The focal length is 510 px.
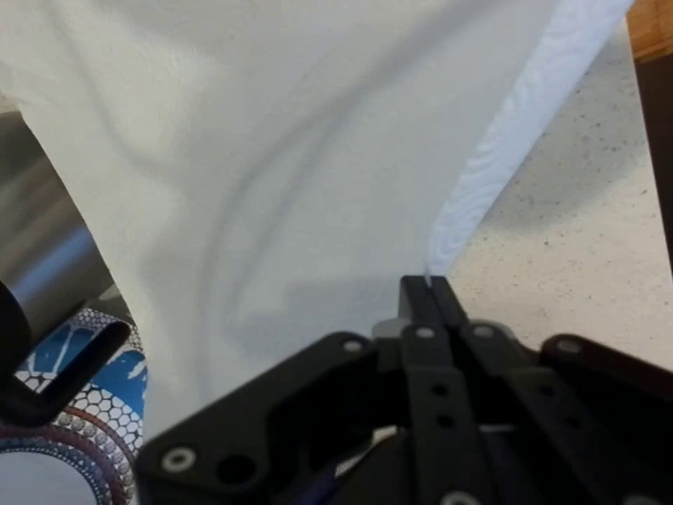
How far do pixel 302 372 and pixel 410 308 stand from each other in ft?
0.163

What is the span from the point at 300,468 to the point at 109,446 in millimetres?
465

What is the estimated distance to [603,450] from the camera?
0.080 meters

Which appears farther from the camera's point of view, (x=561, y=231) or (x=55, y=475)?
(x=55, y=475)

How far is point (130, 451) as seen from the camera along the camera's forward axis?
20.01 inches

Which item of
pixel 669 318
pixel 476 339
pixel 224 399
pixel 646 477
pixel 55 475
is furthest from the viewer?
pixel 55 475

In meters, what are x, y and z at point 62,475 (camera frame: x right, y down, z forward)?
(-0.253, 0.205, 0.469)

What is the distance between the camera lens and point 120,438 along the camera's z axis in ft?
1.641

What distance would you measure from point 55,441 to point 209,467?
46.2 cm

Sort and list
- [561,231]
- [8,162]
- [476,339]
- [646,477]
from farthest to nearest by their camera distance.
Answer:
[561,231], [8,162], [476,339], [646,477]

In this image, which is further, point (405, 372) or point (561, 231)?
point (561, 231)

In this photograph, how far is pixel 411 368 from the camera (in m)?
0.106

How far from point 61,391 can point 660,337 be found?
1.521 ft

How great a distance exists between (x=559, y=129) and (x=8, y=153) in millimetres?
370

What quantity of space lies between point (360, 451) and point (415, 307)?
0.044 metres

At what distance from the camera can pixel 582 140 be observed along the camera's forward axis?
1.122 feet

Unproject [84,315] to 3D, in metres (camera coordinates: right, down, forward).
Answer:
(-0.230, 0.058, 0.466)

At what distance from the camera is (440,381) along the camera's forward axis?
0.326 ft

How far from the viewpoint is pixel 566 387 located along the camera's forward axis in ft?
0.322

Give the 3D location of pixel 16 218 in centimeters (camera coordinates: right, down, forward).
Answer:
(-20.5, -2.2, 32.7)

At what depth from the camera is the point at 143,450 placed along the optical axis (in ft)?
0.281

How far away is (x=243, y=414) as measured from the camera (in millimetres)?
95

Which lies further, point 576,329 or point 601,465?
point 576,329
